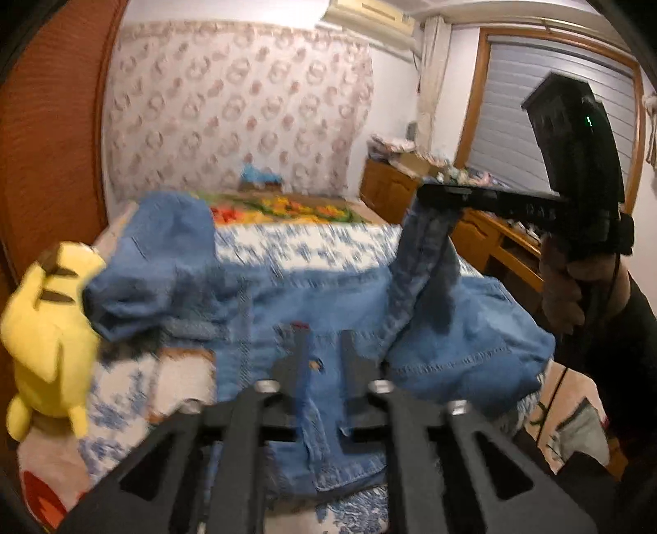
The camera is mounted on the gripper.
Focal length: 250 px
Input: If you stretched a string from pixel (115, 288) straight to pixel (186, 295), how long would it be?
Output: 8.4 centimetres.
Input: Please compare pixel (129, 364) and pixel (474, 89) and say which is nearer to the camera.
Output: Pixel (129, 364).
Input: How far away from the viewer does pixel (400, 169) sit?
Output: 190.1 centimetres.
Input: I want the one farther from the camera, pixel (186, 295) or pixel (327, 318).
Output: Pixel (327, 318).
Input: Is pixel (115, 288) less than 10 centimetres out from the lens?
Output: No.
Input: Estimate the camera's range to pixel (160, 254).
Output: 27.6 centimetres.
